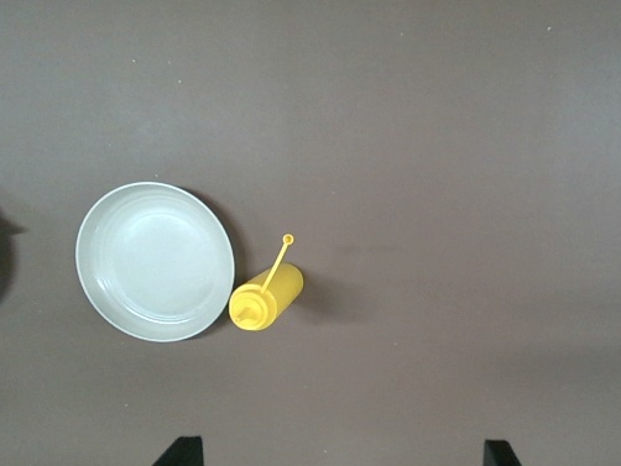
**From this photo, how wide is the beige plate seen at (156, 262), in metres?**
0.201 metres

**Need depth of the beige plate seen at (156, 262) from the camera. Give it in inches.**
23.8 inches

